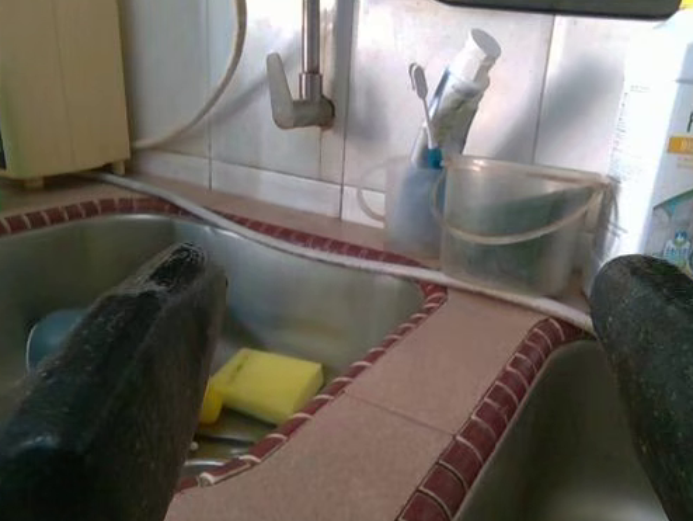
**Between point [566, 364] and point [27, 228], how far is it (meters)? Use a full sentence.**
The estimated distance from point [566, 364] to point [27, 228] is 0.495 meters.

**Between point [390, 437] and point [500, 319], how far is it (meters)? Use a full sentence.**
The estimated distance from point [390, 437] to point [500, 319] is 0.151 meters.

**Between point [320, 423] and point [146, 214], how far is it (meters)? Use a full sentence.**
The estimated distance from point [320, 423] to point [146, 214] is 0.418 meters.

